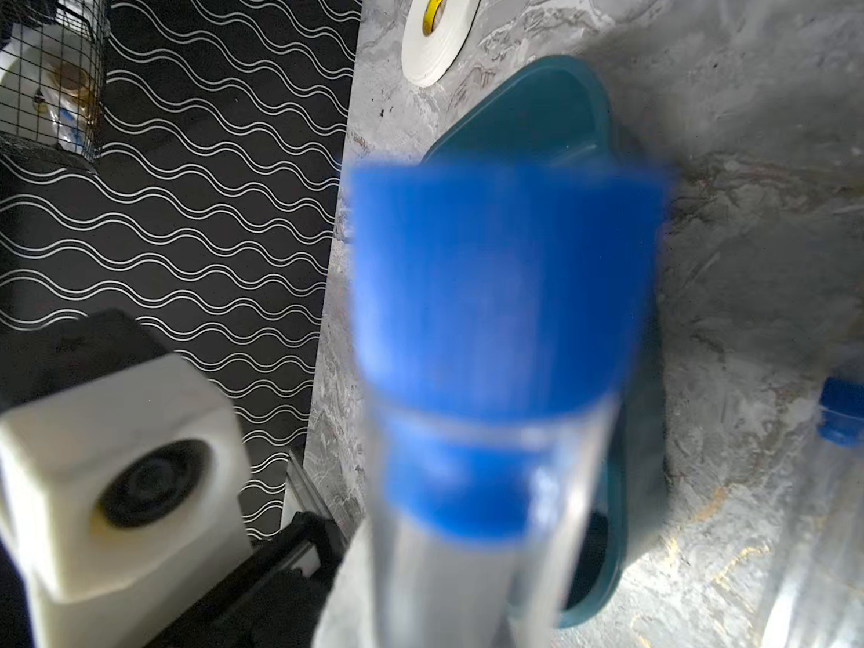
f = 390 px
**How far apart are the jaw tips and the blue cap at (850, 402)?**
Around 14.9 centimeters.

